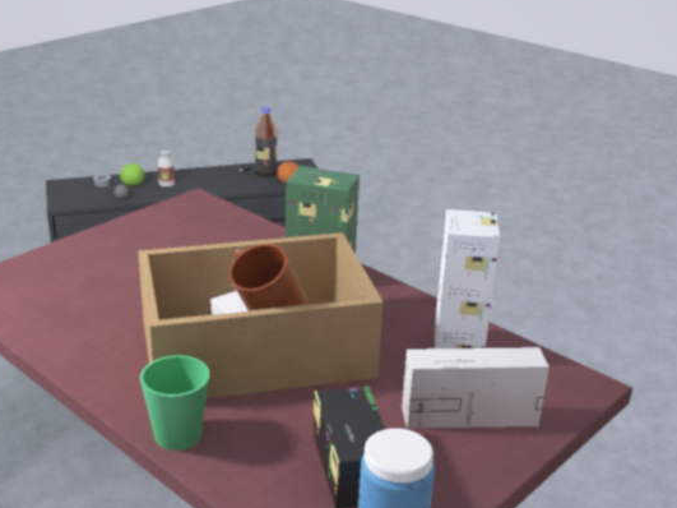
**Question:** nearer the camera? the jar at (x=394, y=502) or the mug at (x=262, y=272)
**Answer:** jar

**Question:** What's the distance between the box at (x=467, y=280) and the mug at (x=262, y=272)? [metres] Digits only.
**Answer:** 0.27

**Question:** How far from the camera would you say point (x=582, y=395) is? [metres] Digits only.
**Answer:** 1.24

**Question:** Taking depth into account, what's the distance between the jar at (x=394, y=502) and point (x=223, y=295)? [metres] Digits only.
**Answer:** 0.49

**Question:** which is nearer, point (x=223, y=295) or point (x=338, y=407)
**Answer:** point (x=338, y=407)

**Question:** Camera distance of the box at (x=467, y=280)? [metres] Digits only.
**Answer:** 1.23

